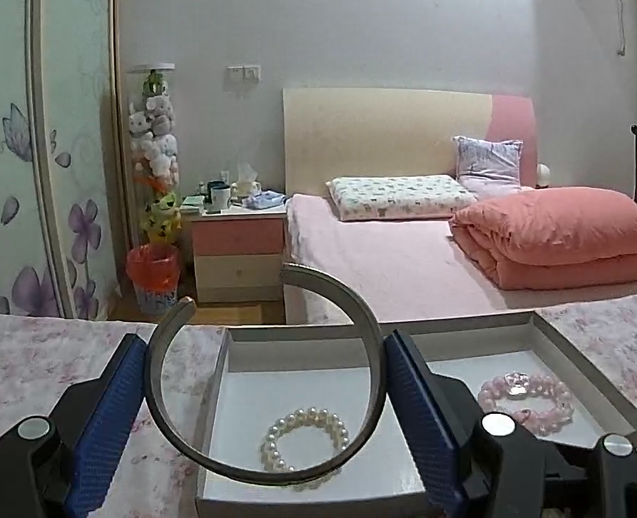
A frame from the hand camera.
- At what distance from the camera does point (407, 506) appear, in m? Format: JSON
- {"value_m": 0.230}
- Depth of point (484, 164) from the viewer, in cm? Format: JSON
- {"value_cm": 221.5}
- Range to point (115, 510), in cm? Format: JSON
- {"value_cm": 23.1}
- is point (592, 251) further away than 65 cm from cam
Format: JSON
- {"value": true}
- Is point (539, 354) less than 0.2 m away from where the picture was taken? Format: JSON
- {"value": false}
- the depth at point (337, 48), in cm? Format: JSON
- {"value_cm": 212.7}
